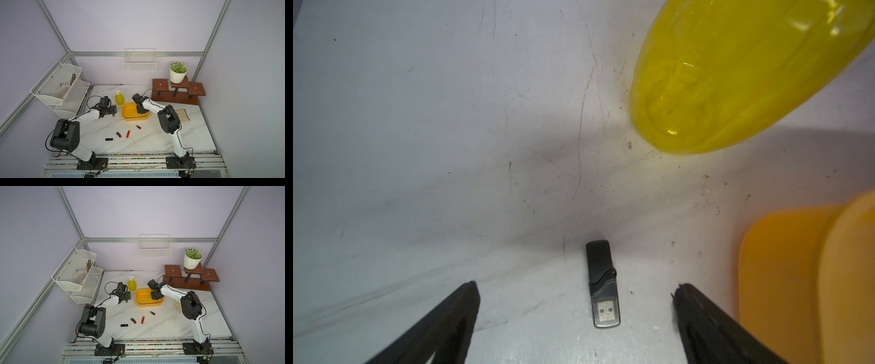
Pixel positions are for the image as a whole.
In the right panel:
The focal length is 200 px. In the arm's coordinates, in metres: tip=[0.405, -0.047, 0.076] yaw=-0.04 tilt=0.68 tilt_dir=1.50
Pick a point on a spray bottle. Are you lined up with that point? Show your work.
Spray bottle: at (735, 79)
Spot straight below the gripper: (579, 269)
Gap right in the image ≈ 0.068 m
Gap up in the image ≈ 0.088 m
Image right, in the arm's axes = (cos(yaw), sin(yaw)) = (cos(-0.04), sin(-0.04)) = (0.999, -0.040)
Image up, in the arm's axes = (-sin(yaw), cos(yaw)) = (0.040, 0.999)
Move = gap right × image right + gap up × image up = 0.068 × (0.999, -0.040) + 0.088 × (0.040, 0.999) = (0.071, 0.085) m
New position = tip + move = (0.405, -0.047) + (0.071, 0.085) = (0.476, 0.038) m
Distance to move = √(0.071² + 0.085²) = 0.111 m
Lined up (within 0.02 m)? 0.111 ≥ 0.02, so no
